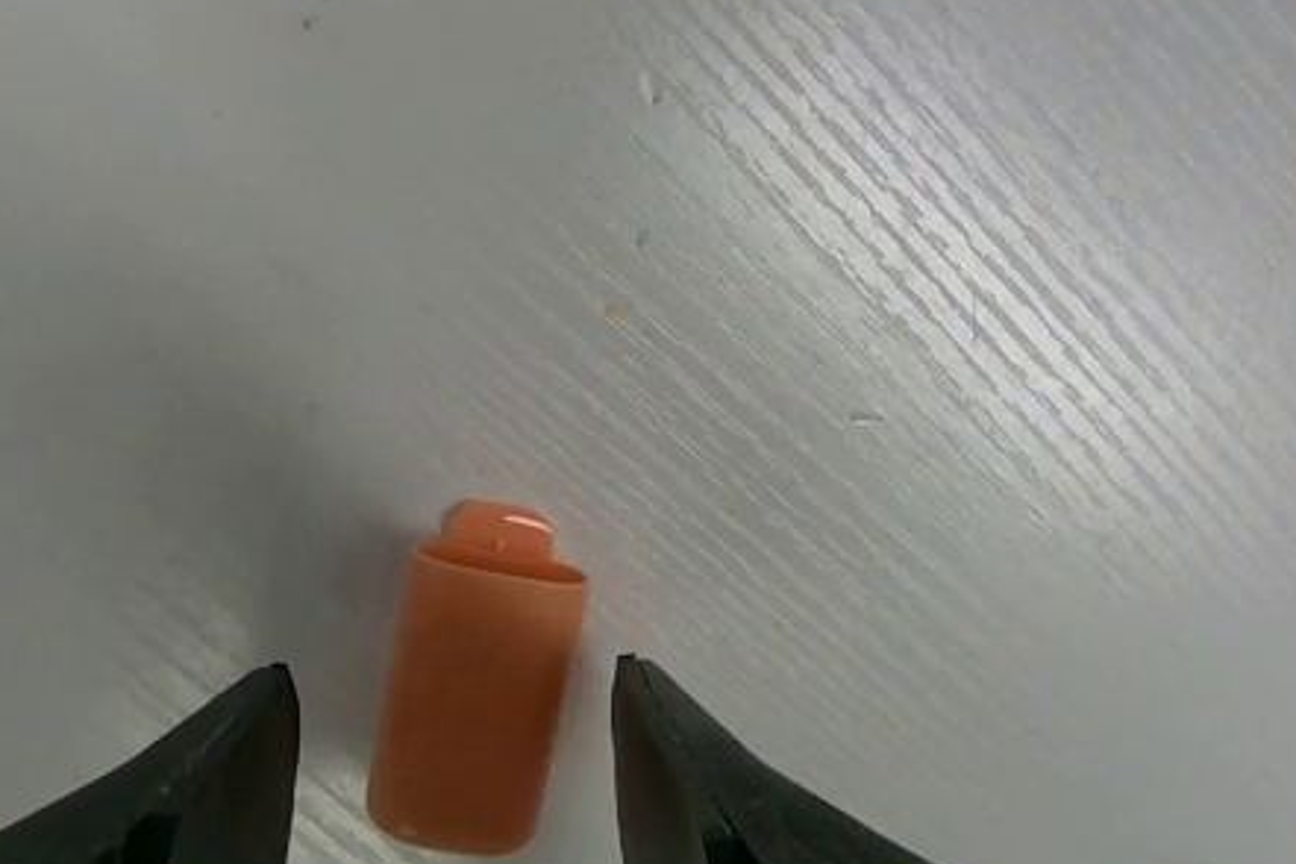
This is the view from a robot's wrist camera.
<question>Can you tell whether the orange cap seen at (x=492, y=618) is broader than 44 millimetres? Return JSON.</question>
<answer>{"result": false}</answer>
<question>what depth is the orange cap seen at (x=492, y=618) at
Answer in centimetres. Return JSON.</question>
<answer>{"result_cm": 14.9}</answer>
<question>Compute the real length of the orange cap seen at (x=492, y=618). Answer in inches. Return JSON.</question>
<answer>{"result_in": 1.8}</answer>
